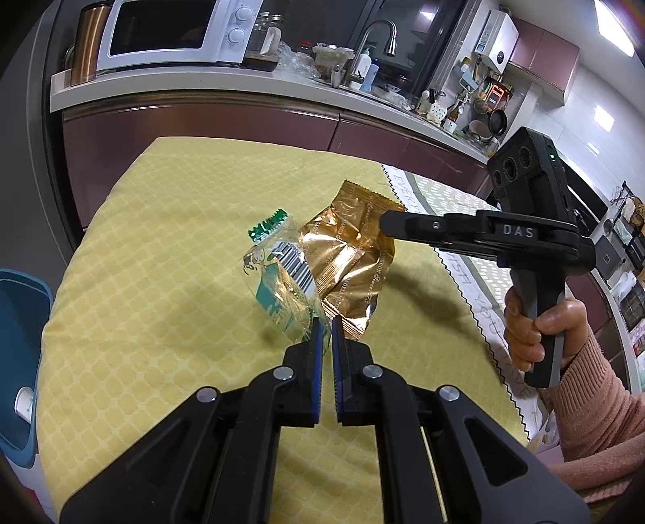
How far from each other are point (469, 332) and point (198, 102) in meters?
0.590

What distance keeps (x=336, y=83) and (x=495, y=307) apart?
0.715 m

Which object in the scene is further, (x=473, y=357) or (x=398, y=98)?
(x=398, y=98)

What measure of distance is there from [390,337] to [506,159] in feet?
0.598

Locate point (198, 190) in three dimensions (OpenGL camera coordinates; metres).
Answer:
(-0.119, 0.066, -0.206)

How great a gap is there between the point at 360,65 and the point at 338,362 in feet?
4.343

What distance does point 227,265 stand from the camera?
16.2 centimetres

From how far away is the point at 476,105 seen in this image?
60.68 inches

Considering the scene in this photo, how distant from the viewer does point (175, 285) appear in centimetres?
13.6

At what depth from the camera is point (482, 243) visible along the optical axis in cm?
13.0

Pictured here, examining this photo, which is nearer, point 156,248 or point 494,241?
point 494,241

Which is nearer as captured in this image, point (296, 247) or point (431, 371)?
point (296, 247)

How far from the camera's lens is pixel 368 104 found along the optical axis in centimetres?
59.7

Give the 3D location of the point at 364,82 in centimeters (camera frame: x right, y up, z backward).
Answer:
(20.5, 92.9, -104.1)

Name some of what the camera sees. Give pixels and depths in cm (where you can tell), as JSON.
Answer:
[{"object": "microwave", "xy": [177, 32]}, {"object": "gold wrapper", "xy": [351, 258], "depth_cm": 16.1}, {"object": "yellow-clothed bench", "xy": [161, 241], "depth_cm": 15.3}]

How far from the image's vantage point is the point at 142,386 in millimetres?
87

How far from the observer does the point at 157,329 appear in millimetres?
112

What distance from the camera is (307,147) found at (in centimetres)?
62.0
